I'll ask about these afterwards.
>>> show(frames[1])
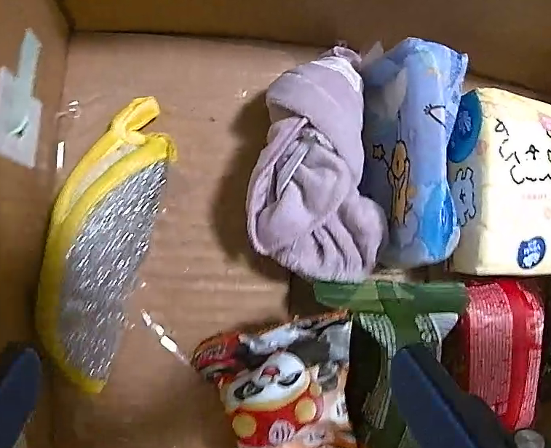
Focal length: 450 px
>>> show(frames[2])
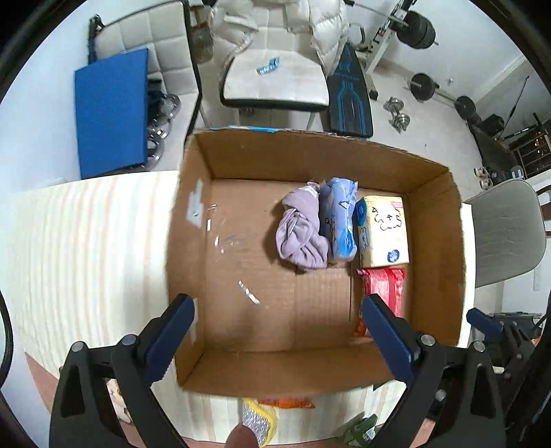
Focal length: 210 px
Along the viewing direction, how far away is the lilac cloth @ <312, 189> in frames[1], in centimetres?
approx. 18.9 cm

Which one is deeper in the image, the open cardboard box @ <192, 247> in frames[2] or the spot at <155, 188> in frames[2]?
the spot at <155, 188> in frames[2]

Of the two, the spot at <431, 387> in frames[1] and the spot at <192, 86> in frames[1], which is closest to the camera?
the spot at <431, 387> in frames[1]

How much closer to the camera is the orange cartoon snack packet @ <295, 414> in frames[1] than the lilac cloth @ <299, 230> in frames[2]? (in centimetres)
6.8 cm

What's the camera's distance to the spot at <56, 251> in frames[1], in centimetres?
approx. 16.1 cm

